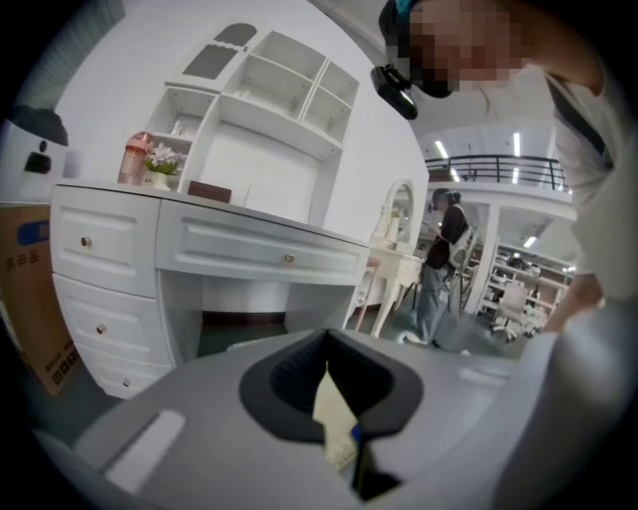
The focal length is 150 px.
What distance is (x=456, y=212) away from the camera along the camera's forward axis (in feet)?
3.272

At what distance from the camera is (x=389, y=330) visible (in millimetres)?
1395

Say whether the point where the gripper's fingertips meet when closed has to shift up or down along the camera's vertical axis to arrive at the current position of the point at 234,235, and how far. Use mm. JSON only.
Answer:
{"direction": "up", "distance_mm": 94}

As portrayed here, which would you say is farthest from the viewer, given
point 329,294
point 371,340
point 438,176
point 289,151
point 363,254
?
point 438,176

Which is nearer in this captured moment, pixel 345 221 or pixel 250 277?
pixel 250 277

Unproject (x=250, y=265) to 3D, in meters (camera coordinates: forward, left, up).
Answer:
(0.336, 0.171, -0.028)

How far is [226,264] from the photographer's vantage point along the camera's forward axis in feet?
1.003

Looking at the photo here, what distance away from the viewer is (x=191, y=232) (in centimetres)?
25.1

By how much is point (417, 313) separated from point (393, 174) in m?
1.444

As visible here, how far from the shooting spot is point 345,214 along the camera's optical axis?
1.179 m

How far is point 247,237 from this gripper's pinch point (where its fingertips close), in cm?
28.9

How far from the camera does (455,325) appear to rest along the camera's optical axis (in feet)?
3.157

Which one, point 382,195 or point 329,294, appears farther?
point 382,195

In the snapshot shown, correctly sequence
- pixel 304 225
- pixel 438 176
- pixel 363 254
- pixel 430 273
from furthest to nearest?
1. pixel 438 176
2. pixel 430 273
3. pixel 363 254
4. pixel 304 225

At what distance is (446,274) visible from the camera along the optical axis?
3.638 feet

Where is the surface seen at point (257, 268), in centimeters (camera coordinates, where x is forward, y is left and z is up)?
(34.5, 15.7, -3.5)

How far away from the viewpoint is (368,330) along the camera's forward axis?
1.358m

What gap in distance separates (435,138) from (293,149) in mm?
5910

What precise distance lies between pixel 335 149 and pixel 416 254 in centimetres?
100.4

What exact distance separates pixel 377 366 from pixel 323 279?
394mm

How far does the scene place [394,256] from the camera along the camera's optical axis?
106.4 cm

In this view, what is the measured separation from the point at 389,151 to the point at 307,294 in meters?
1.562

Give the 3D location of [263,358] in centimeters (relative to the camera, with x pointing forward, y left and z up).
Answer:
(6.5, 3.0, -5.4)

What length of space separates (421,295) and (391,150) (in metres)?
1.491

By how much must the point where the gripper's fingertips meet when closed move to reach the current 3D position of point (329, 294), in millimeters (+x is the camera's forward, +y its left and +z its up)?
(578, -23, -137)

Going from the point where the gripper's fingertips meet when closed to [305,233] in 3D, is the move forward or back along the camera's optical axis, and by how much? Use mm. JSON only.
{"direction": "forward", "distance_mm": 276}
